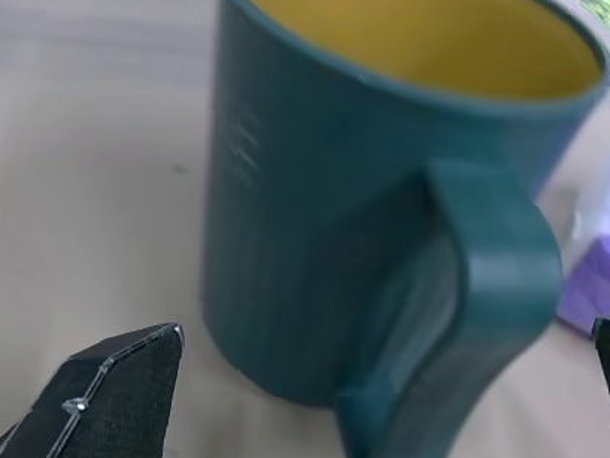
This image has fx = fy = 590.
distance camera the surface at [282, 227]
Roughly 11.2 centimeters.
Let me know the depth of the surface at [461, 314].
Roughly 8.4 centimeters.
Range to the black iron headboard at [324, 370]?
I can't tell, because I don't see any black iron headboard.
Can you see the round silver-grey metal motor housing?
No.
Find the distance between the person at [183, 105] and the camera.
I'd need a view that shows the person, and this one doesn't.
Locate the mug with one point.
[363, 203]
